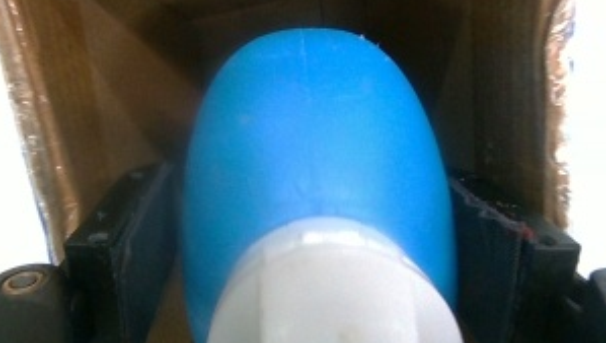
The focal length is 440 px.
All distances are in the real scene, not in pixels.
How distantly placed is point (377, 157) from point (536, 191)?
0.026m

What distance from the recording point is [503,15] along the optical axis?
92mm

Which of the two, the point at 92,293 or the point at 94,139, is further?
the point at 94,139

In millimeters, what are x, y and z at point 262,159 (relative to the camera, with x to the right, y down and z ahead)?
(-7, -2, 76)

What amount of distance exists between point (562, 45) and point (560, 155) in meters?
0.019

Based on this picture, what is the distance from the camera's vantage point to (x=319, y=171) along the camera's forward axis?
7.4 centimetres

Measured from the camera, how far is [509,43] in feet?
0.298

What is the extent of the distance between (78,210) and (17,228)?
250mm

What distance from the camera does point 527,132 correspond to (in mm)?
89

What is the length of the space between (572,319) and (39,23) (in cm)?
10.9

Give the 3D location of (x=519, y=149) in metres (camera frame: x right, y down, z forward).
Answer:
(0.041, -0.004, 0.088)

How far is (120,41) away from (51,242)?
2.99 inches

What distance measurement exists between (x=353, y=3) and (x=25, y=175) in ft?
0.731

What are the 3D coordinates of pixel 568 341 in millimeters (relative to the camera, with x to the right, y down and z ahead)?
(40, 26, 71)

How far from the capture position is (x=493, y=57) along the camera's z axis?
3.90 inches

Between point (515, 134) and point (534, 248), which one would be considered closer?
point (534, 248)

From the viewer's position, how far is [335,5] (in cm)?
22.9

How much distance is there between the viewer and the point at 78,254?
0.214 ft

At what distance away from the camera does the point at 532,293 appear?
0.073 meters

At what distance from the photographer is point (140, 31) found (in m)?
0.147
